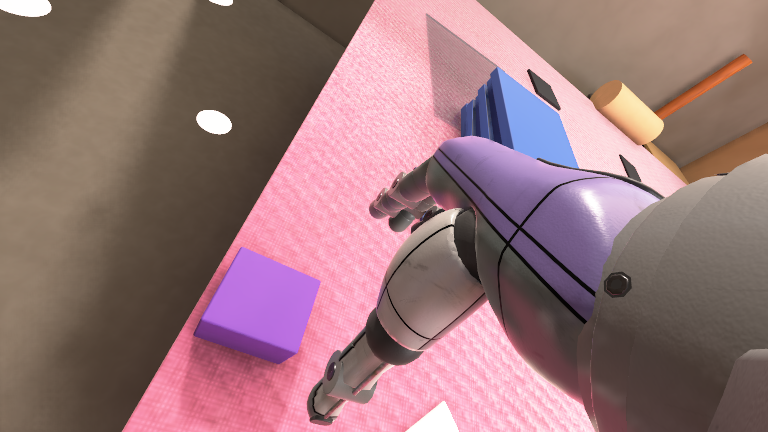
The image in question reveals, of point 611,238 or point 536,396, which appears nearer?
point 611,238

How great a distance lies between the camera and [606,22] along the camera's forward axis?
1875 mm

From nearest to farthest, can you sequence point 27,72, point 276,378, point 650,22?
point 276,378 → point 27,72 → point 650,22

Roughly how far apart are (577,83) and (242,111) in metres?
2.07

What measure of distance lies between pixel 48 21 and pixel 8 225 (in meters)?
0.84

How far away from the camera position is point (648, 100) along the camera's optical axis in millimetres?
2155

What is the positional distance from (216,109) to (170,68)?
246 millimetres

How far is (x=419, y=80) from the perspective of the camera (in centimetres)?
77.6

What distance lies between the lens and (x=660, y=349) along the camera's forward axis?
3.8cm

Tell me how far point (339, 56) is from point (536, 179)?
231.3 centimetres

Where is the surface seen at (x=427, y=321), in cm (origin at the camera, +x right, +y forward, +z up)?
(1.3, 9.6, -3.1)

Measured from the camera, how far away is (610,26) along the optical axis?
1.89 m

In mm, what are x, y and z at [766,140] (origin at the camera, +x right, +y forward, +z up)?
(2463, 2096, 486)

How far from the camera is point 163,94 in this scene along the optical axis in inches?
50.24

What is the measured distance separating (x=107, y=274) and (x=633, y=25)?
270.2 cm

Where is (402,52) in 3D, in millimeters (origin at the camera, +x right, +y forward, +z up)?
(46, 806, 405)

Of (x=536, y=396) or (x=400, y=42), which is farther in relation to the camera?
(x=400, y=42)

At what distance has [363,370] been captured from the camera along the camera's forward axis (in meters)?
0.12

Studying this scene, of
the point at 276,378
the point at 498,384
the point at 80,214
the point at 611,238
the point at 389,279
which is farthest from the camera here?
the point at 80,214

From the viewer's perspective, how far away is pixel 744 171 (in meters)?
0.04

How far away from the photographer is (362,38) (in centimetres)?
73.0

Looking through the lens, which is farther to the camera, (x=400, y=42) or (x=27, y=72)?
(x=27, y=72)

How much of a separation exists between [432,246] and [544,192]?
32 millimetres
